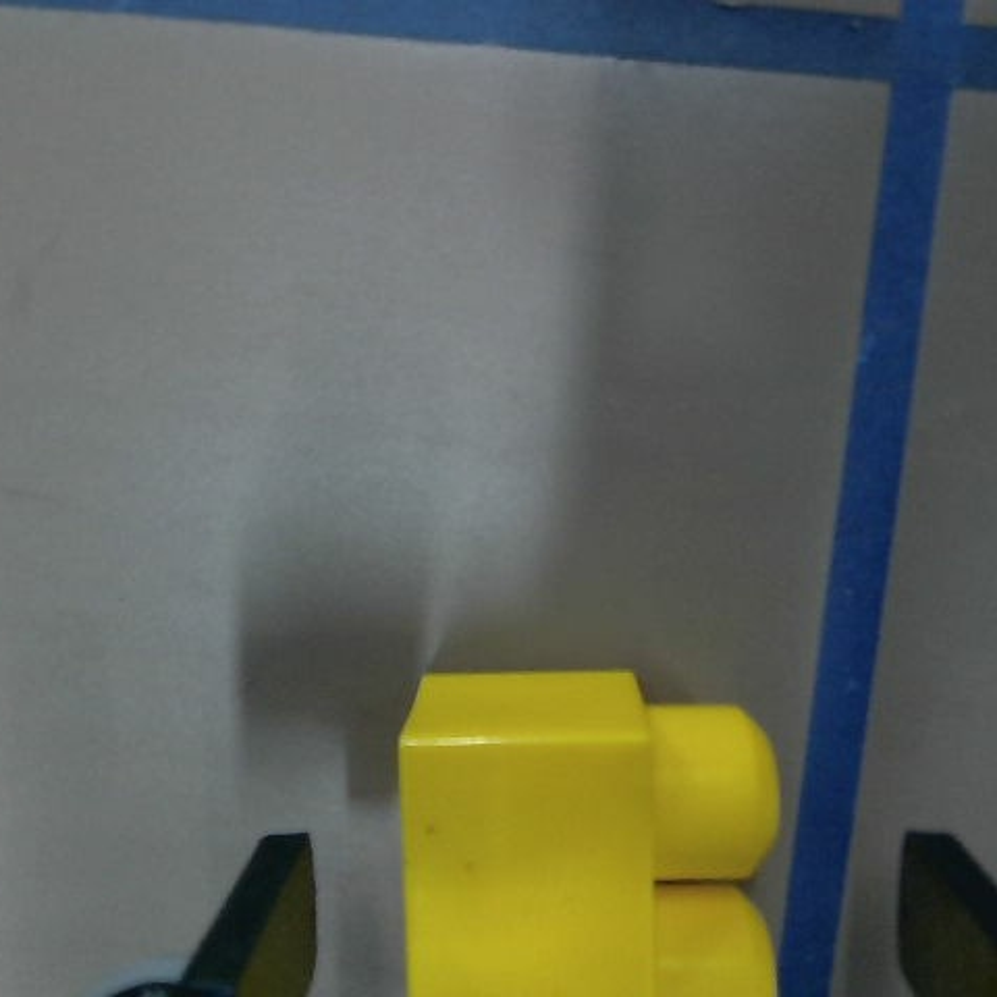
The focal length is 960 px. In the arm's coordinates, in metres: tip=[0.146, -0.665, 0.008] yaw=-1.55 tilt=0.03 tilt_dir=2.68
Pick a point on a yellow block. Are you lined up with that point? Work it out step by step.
Yellow block: at (555, 852)
Going straight down, the gripper lands at: (613, 846)
Gap right in the image ≈ -0.010 m
Gap up in the image ≈ 0.009 m
Image right, in the arm's axes = (cos(yaw), sin(yaw)) = (cos(-1.55), sin(-1.55)) = (0.021, -1.000)
Image up, in the arm's axes = (-sin(yaw), cos(yaw)) = (1.000, 0.021)
Move = gap right × image right + gap up × image up = -0.010 × (0.021, -1.000) + 0.009 × (1.000, 0.021) = (0.009, 0.010) m
Goal = tip + move = (0.146, -0.665) + (0.009, 0.010) = (0.155, -0.655) m
Distance to move = √(0.009² + 0.010²) = 0.013 m
Lined up (within 0.02 m)? 0.013 < 0.02, so yes
